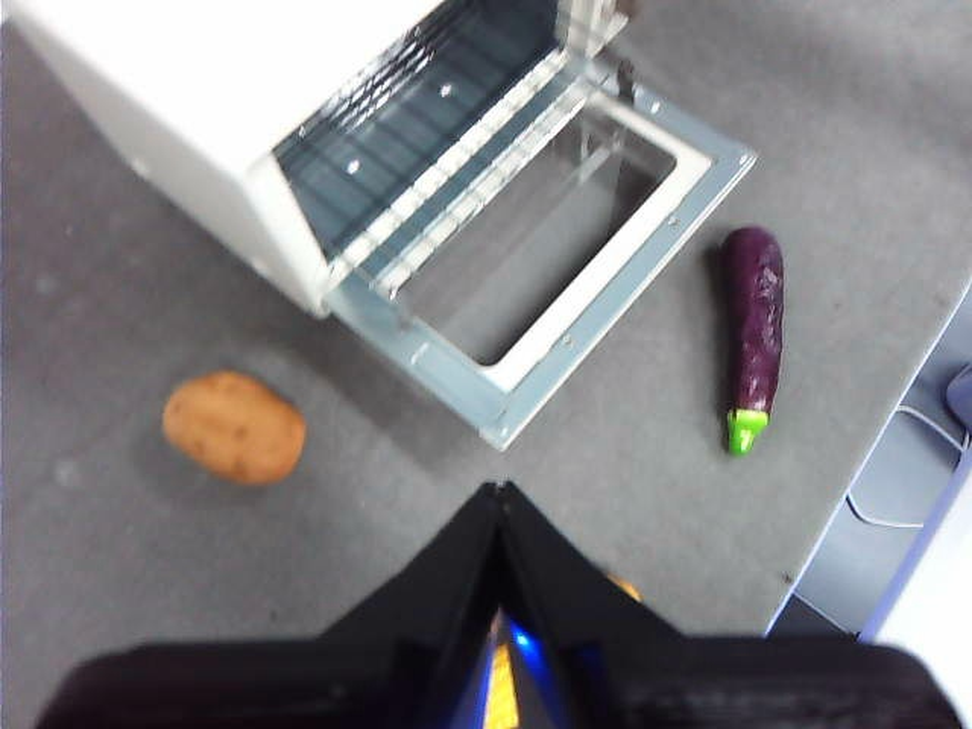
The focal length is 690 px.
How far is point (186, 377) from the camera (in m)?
0.500
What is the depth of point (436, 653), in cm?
7.3
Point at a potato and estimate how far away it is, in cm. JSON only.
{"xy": [236, 430], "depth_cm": 43.2}
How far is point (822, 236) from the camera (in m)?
0.536
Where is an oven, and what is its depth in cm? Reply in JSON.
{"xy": [306, 107], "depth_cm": 32.6}
